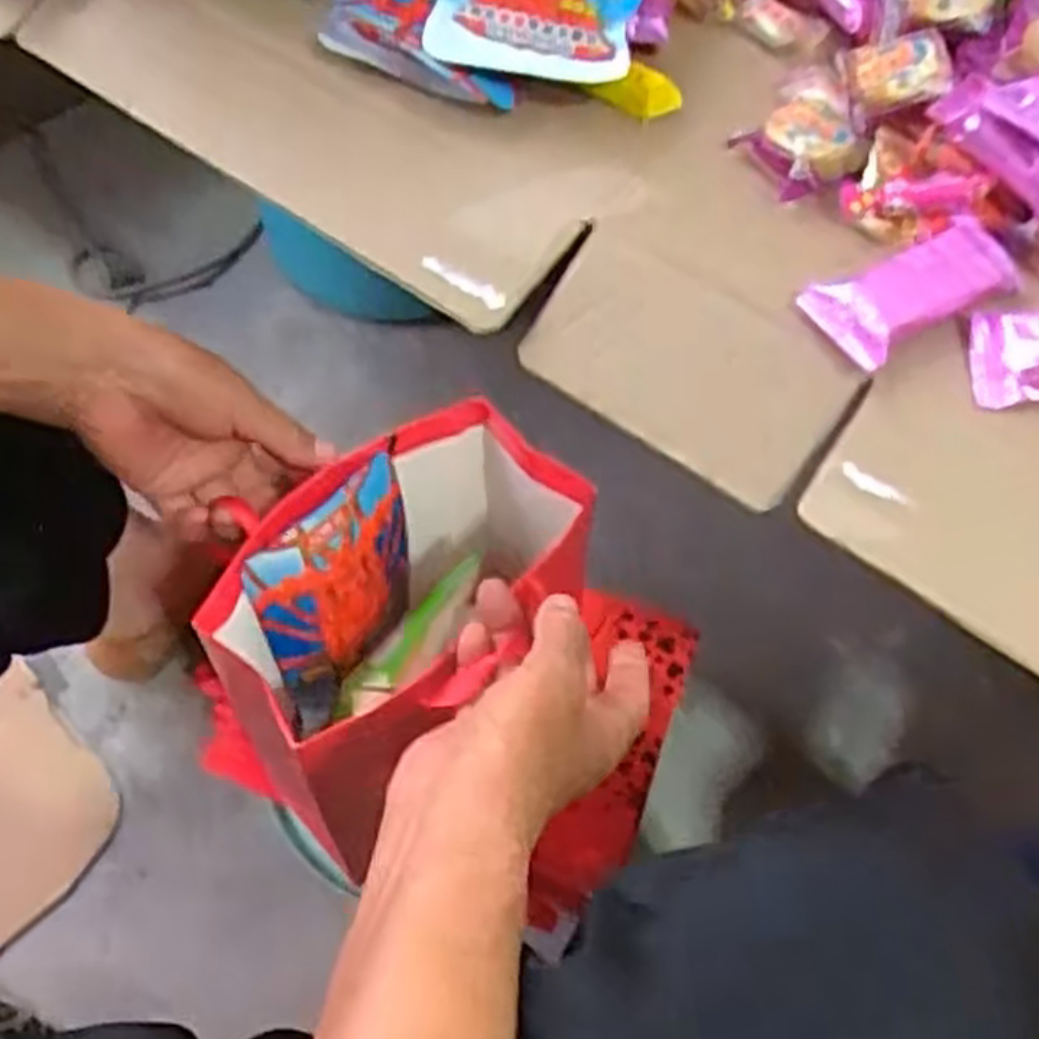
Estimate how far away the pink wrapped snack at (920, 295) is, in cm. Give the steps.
Edge pixels: (828, 340), (998, 241)
Real size ≈ 8.5 cm
Size in the image = √((998 − 828)² + (340 − 241)²) = 197 px
Focal length ≈ 1080 px
Distance = focal length × real size / size in the image = 1080 × 8.5 / 197 = 46.6 cm
